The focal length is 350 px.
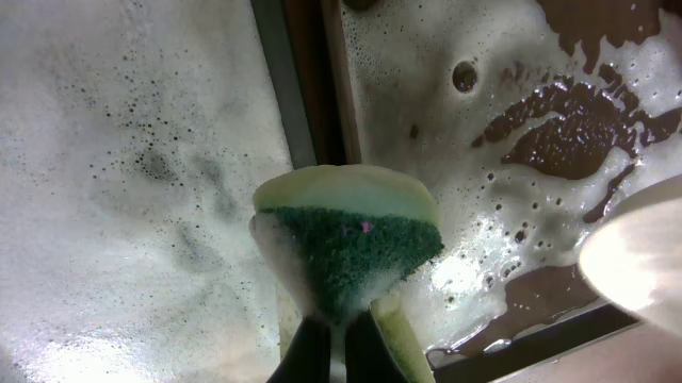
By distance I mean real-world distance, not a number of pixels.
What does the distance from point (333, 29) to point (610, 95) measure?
0.18 meters

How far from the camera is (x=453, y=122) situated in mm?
191

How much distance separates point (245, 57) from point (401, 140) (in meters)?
0.09

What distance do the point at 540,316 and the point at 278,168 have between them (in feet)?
0.73

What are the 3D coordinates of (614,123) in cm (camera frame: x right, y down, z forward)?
(17.7, -4.5, 22.2)

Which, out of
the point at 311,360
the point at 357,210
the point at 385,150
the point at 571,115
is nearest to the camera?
the point at 311,360

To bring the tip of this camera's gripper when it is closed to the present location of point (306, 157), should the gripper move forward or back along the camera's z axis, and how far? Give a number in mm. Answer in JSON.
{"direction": "forward", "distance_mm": 74}

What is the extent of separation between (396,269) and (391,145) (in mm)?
102

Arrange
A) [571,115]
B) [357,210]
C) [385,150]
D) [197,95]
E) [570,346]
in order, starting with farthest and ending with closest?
[570,346] → [571,115] → [385,150] → [197,95] → [357,210]

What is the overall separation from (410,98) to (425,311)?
5.30 inches

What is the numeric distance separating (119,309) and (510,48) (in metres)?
0.24

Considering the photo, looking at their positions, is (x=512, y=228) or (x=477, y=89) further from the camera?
(x=512, y=228)

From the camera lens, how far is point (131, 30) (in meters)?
0.14

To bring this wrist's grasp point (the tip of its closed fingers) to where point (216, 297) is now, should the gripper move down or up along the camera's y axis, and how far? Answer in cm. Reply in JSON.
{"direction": "down", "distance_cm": 2.2}

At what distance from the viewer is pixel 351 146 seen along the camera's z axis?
6.99 inches

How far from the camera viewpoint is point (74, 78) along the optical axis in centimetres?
14.0

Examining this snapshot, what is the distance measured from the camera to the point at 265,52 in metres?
0.15

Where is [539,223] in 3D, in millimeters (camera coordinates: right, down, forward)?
(132, 21, 229)

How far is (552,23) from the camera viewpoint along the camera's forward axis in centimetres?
19.1

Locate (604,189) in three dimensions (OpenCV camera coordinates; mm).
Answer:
(181, -2, 236)

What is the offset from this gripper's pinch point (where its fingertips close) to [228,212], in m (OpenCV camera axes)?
(-0.055, -0.024, 0.076)

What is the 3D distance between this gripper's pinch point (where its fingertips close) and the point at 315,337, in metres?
0.03

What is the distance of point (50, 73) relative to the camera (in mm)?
137

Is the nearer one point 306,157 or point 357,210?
point 357,210

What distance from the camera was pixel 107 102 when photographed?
0.14m

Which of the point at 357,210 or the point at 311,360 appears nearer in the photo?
the point at 311,360

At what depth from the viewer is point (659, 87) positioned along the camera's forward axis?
224mm
